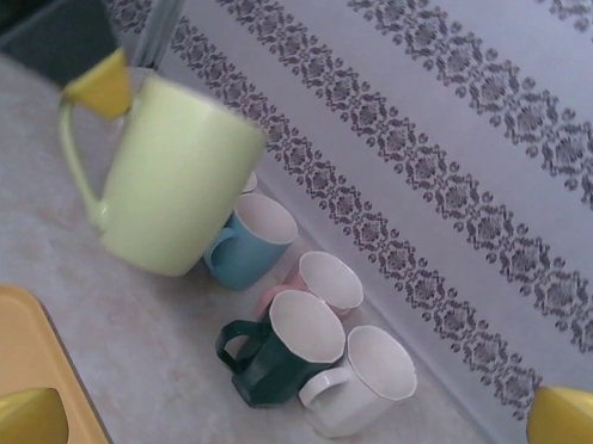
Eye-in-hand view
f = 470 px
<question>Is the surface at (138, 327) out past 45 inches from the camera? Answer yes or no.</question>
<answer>No.</answer>
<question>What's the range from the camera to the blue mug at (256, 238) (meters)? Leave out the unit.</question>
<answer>0.517</answer>
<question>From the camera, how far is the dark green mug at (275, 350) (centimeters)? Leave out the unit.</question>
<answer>41.6</answer>
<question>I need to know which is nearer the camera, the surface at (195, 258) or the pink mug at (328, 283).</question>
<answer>surface at (195, 258)</answer>
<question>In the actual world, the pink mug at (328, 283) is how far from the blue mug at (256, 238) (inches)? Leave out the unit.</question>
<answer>3.9</answer>
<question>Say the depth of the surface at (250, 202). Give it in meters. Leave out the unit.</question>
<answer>0.571</answer>
